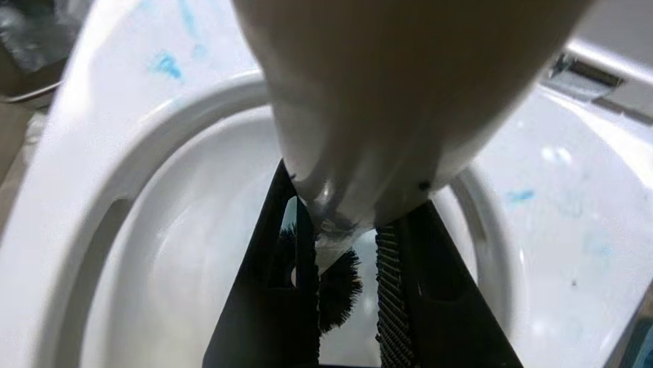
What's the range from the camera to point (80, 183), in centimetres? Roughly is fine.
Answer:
~27 centimetres
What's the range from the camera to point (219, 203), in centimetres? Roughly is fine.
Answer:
~40 centimetres
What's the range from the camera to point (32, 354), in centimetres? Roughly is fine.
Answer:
~27 centimetres
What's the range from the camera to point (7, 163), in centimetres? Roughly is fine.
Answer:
~70 centimetres
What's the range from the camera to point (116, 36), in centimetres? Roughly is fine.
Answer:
~28 centimetres
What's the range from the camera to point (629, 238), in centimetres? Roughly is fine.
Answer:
~28 centimetres
